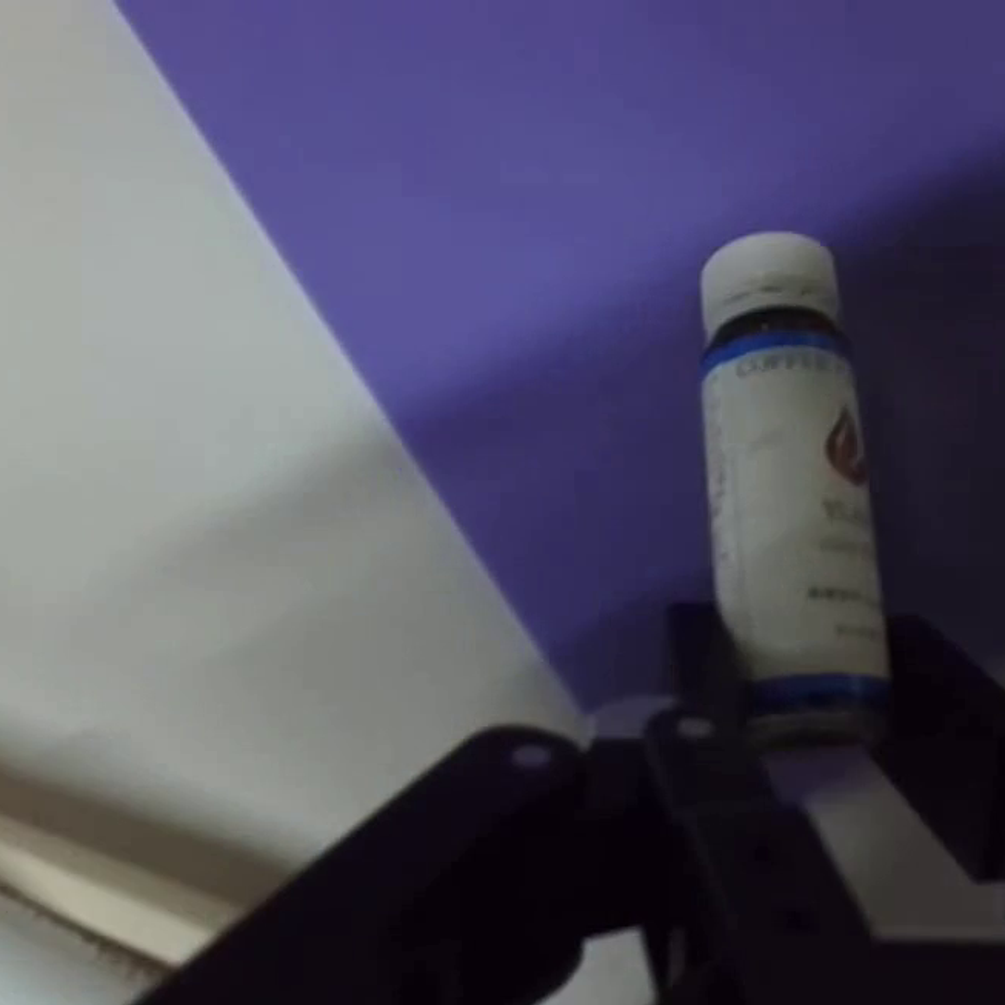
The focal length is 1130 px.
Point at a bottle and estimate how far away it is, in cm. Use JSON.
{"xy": [801, 602], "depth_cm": 15.0}
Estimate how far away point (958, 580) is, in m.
0.197
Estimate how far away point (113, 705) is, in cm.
19.1
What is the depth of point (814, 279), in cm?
16.6
